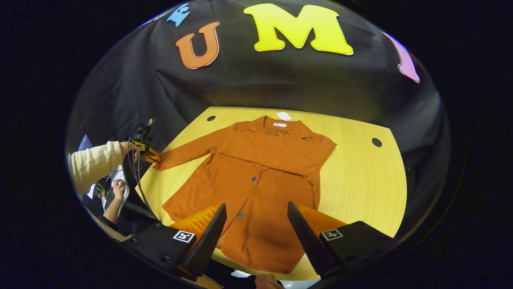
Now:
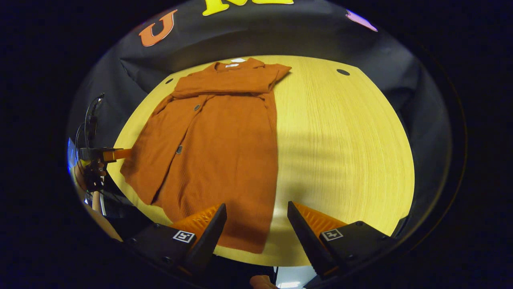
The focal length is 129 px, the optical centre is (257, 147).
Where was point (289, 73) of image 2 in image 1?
[332, 150]
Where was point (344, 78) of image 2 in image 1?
[375, 149]
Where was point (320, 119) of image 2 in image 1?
[348, 202]
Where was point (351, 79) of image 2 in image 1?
[381, 151]
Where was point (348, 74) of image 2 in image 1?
[380, 144]
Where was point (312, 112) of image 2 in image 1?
[344, 196]
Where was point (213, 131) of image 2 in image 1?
[270, 206]
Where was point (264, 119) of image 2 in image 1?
[310, 202]
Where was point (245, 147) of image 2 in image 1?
hidden
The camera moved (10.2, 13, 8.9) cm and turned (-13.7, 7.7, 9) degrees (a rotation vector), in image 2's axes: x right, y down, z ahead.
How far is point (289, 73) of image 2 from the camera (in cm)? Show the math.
In image 1: (332, 150)
Lens distortion: too large to triangulate
Estimated depth ≈ 33.7 cm
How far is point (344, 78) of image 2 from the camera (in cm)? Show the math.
In image 1: (375, 149)
Lens distortion: too large to triangulate
Estimated depth ≈ 30.1 cm
